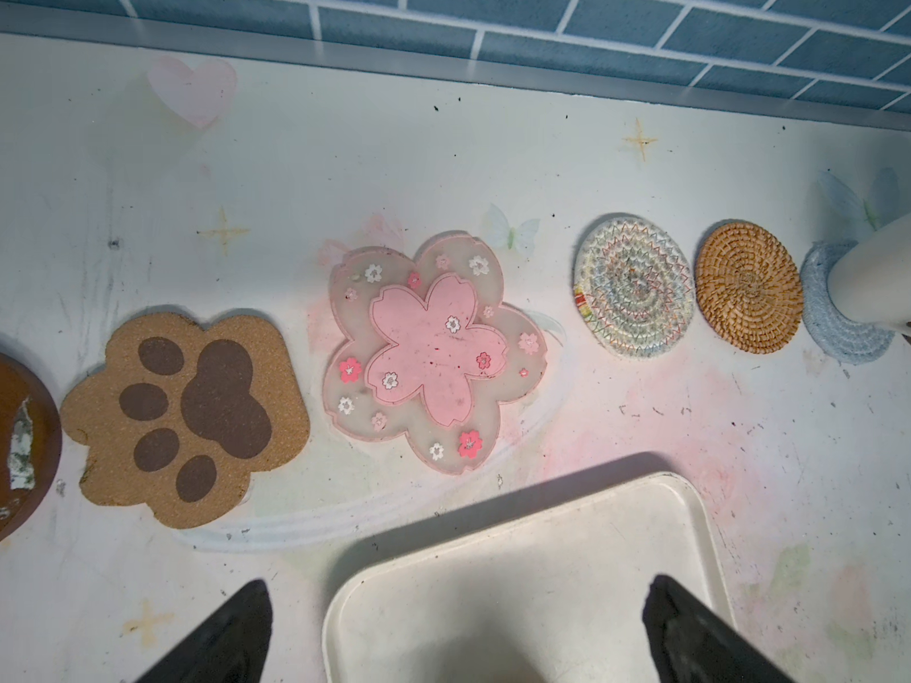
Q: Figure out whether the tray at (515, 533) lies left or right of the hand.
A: right
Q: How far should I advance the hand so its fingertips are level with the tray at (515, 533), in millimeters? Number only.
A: 124
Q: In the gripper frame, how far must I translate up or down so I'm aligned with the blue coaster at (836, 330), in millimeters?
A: down 37
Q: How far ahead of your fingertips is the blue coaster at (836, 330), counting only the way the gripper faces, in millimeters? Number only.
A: 256
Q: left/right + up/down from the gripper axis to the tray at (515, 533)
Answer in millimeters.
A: right 41, then down 122
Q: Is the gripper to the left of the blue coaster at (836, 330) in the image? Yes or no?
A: yes
